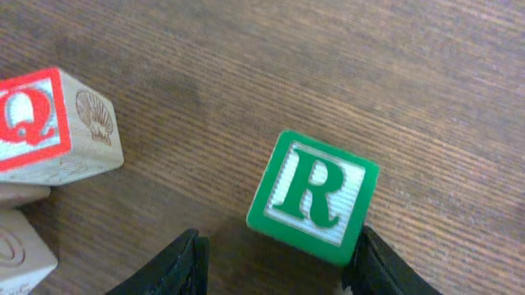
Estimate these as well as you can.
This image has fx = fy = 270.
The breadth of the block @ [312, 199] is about 3 centimetres.
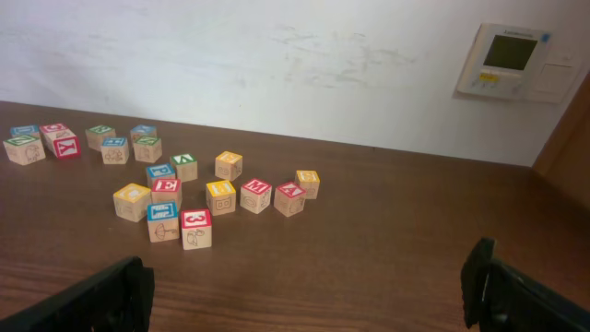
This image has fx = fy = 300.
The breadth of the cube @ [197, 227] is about 3 centimetres.
